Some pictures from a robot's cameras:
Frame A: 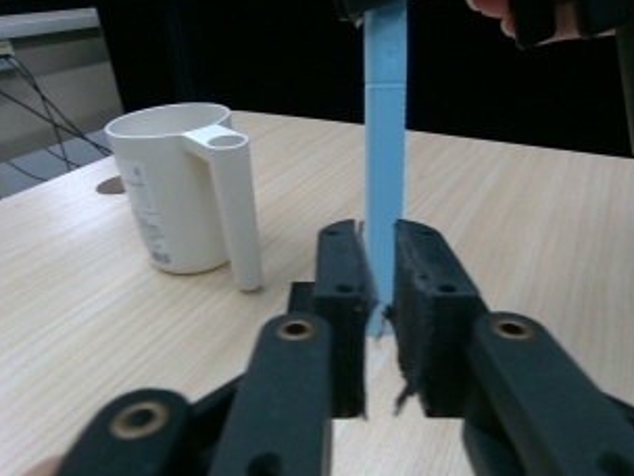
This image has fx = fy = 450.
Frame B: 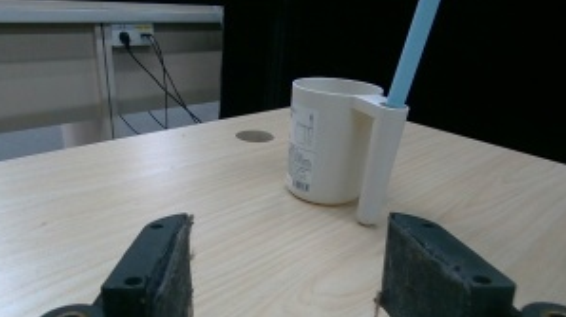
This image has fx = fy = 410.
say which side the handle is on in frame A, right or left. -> left
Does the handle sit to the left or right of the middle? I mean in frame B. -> right
